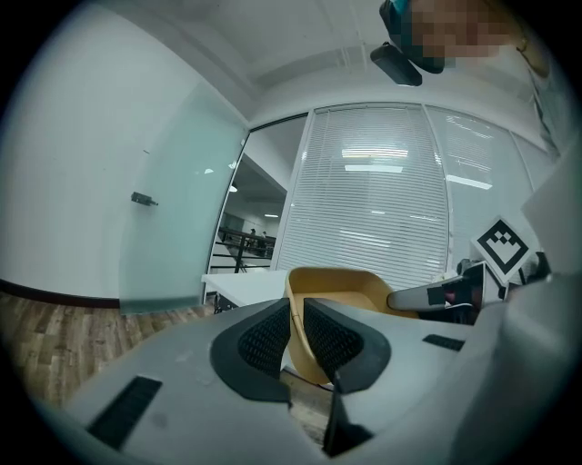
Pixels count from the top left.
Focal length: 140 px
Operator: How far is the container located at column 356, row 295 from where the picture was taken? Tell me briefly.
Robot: 0.184 metres or so.
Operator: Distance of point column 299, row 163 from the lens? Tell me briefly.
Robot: Maybe 1.067 metres.
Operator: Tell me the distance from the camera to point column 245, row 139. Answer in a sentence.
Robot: It's roughly 1.530 metres from the lens.
